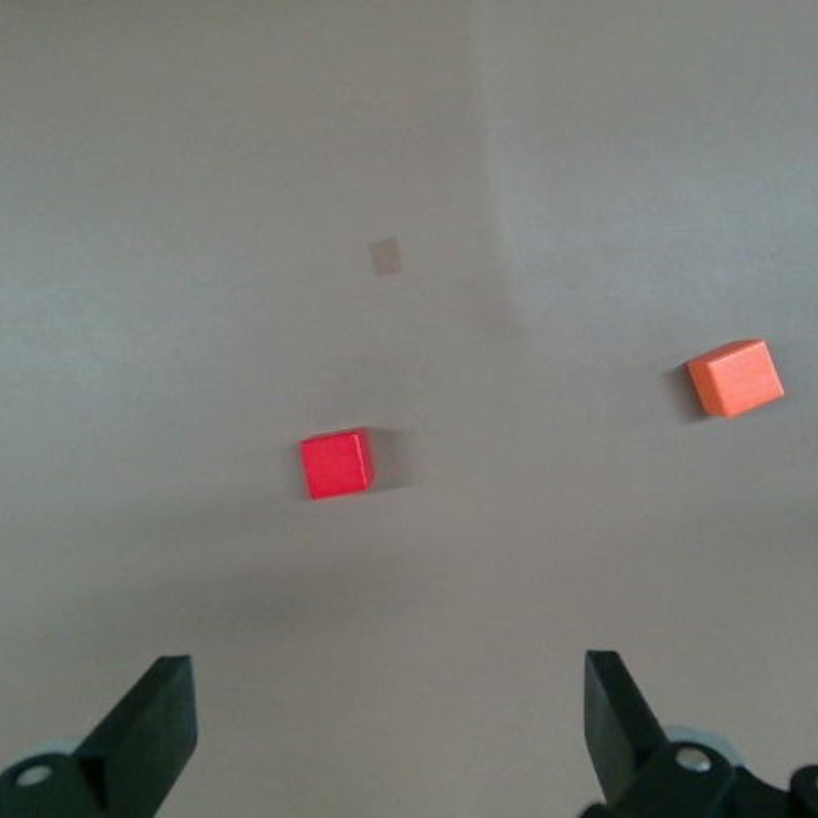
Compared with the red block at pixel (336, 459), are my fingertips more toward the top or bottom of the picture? bottom
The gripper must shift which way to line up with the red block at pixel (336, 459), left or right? left
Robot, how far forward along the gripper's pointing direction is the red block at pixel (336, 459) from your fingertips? approximately 376 mm
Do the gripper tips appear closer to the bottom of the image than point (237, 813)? no
